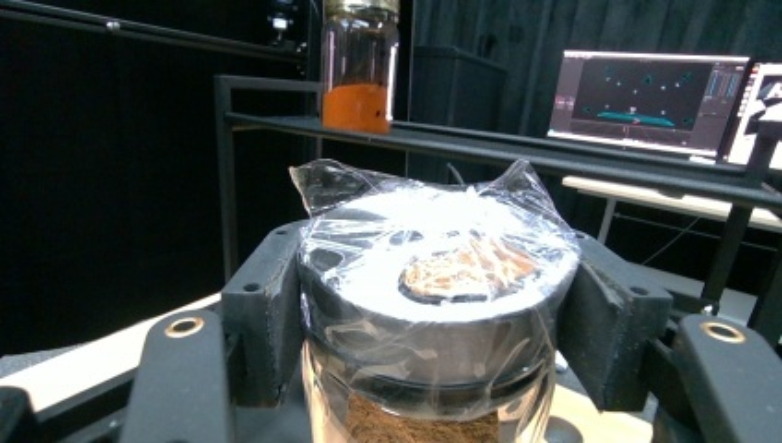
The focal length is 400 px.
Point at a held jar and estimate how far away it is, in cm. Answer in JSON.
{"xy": [360, 63], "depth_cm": 28.2}
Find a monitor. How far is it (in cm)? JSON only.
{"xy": [646, 91], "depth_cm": 159.3}
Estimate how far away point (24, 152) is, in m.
0.959
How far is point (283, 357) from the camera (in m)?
0.077
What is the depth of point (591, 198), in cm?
189.9
